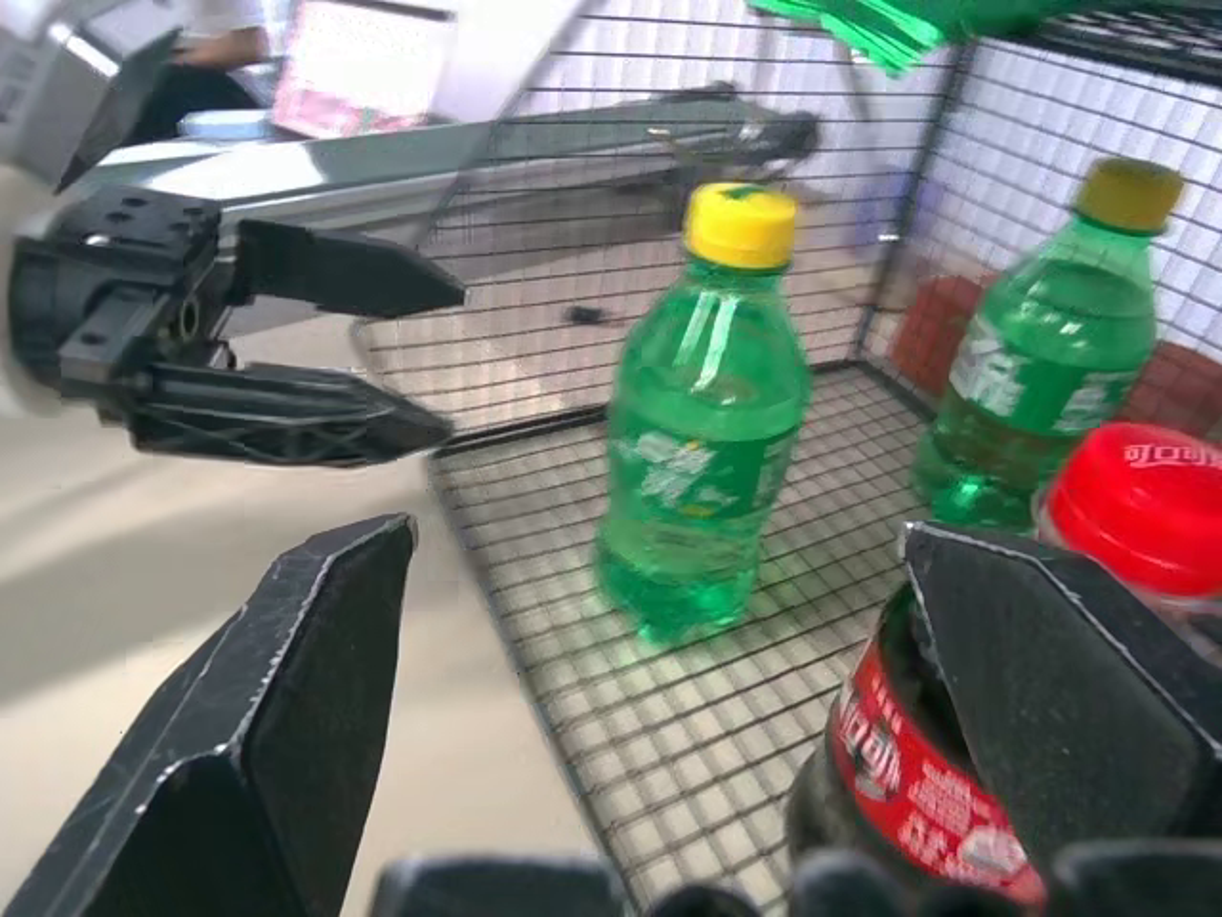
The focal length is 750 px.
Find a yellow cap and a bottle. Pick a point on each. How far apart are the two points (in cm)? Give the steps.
Yellow cap: pixel (739, 224), depth ≈ 20.1 cm
Bottle: pixel (711, 400), depth ≈ 21.8 cm
Gap across the image ≈ 4.6 cm
Depth gap = 21.8 − 20.1 = 1.7 cm
Total distance = √(gap across the image² + depth gap²) = √(4.6² + 1.7²) = 4.9 cm
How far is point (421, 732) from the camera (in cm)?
24.5
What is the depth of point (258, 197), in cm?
42.0
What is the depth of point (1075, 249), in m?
0.26
